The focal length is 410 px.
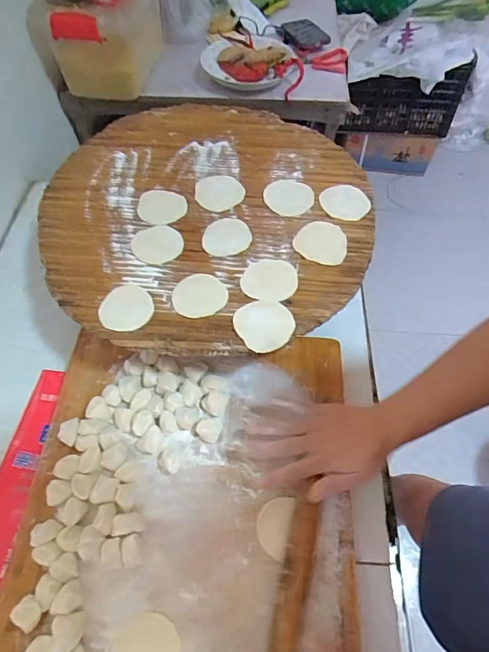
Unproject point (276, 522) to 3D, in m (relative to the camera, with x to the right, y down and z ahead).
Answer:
(0.036, 0.218, 0.453)

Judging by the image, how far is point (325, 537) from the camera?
0.45 meters

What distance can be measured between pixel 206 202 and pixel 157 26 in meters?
0.59

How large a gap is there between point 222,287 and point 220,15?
890mm

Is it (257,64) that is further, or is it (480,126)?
(480,126)

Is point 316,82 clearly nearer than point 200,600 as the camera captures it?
No

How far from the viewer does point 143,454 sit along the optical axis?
49.1 cm

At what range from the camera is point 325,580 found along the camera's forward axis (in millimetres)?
431

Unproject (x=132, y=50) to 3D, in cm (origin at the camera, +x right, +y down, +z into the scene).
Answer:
(-22.5, -55.5, 82.3)

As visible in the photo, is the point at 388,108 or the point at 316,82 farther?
the point at 388,108

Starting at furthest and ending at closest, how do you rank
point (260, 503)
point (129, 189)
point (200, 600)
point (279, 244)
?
point (129, 189) > point (279, 244) > point (260, 503) > point (200, 600)

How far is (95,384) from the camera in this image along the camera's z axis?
0.54m

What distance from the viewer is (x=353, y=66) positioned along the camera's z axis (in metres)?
1.52

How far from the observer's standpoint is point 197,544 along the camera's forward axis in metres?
0.44

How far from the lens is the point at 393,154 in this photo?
1.85 meters

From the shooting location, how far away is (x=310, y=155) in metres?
0.64

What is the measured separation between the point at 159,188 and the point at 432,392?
1.495 feet

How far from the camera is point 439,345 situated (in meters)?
1.43

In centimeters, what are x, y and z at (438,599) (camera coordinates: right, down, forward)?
(25.9, 36.5, 54.6)

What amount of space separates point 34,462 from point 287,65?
891 mm

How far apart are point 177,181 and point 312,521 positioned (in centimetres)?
49.0

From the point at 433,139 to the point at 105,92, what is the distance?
1448mm

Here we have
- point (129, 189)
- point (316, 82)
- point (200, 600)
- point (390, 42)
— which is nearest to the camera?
point (200, 600)
